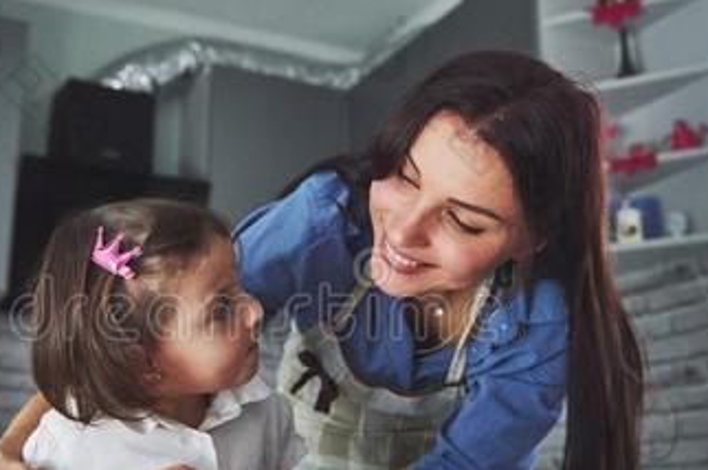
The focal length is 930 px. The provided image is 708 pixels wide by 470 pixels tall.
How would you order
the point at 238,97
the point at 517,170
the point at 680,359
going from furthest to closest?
the point at 238,97 > the point at 680,359 > the point at 517,170

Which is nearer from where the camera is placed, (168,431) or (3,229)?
(168,431)

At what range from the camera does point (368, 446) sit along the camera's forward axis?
1.09m

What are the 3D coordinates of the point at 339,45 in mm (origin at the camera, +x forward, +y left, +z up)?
(3505, 58, 699)

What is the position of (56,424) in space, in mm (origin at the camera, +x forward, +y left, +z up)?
(897, 299, -191)

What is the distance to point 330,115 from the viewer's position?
3.03 meters

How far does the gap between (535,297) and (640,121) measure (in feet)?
4.83

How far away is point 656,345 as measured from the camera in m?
2.26

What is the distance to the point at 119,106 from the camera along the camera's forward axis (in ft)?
9.34

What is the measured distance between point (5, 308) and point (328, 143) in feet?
3.73

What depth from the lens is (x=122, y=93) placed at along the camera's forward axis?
2.87 m

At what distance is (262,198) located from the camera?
2.84 m

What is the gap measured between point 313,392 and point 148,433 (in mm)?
261

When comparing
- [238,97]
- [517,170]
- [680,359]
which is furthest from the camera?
[238,97]

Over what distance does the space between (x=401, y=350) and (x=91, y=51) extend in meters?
2.50

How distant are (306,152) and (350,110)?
7.8 inches

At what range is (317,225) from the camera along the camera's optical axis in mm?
1008

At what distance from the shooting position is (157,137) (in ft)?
10.0

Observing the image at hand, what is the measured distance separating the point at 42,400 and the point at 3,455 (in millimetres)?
82

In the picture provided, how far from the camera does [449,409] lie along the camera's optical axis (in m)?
1.06

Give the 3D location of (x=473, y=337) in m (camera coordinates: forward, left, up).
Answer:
(1.00, -0.13, -0.11)

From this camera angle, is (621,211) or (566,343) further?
(621,211)

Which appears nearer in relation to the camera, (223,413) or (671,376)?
(223,413)
